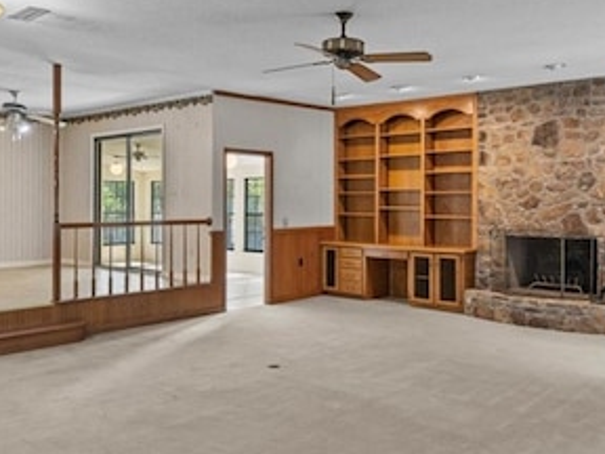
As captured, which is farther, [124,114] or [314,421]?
[124,114]

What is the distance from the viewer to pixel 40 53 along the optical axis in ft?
21.5

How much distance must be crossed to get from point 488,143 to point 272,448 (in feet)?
19.8

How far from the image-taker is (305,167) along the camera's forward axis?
1008 cm

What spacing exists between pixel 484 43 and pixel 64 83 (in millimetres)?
5151

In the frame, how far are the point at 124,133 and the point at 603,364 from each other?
25.2 feet

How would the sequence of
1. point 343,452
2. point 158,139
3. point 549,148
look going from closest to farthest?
point 343,452 → point 549,148 → point 158,139

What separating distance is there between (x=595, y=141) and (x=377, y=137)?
10.8 feet

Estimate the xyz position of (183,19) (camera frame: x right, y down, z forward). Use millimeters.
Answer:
(-960, -1673, 5272)

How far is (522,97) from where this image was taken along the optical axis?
853 cm

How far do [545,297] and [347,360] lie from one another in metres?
3.16

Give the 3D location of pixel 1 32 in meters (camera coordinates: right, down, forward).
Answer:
(-2.65, -1.71, 5.73)

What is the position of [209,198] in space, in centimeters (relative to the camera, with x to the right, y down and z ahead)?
(-125, -39, 882)

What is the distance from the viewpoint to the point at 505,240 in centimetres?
869

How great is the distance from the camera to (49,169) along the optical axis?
12047mm

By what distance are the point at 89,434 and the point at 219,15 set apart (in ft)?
10.4

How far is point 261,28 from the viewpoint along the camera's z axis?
551 cm

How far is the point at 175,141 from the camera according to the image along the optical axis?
30.8 ft

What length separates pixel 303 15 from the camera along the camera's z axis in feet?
16.8

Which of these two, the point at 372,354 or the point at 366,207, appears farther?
the point at 366,207

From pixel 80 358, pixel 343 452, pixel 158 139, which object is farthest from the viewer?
pixel 158 139

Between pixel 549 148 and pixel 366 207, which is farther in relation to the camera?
pixel 366 207

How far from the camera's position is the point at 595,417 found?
4626 millimetres
